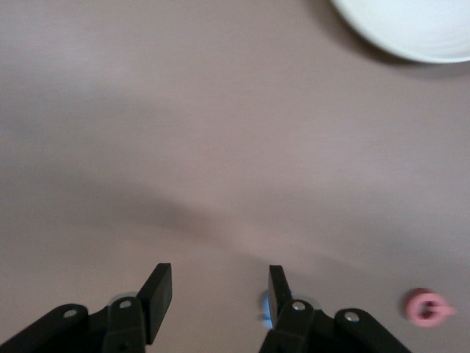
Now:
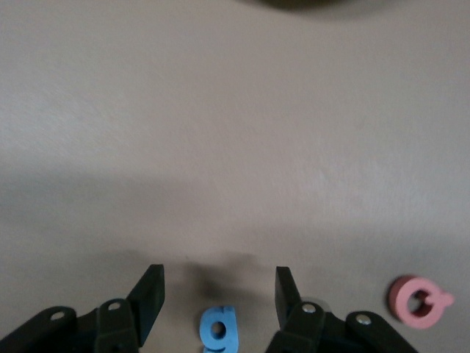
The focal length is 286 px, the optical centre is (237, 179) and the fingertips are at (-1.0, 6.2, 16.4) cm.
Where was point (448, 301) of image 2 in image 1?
[452, 311]
